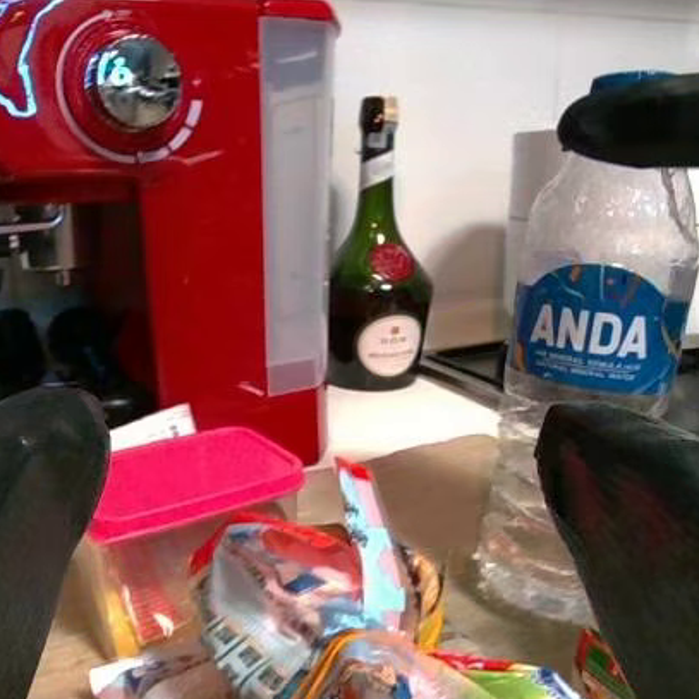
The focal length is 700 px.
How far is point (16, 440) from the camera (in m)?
0.074
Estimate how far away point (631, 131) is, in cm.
21.6
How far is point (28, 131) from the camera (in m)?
0.337
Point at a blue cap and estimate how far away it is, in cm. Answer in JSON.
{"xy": [627, 78], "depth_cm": 22.8}
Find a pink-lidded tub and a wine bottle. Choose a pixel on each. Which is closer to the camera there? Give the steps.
Pink-lidded tub: at (174, 490), depth: about 26.2 cm
Wine bottle: at (380, 289), depth: about 55.6 cm
Comparison: 26.2 < 55.6
Closer: pink-lidded tub
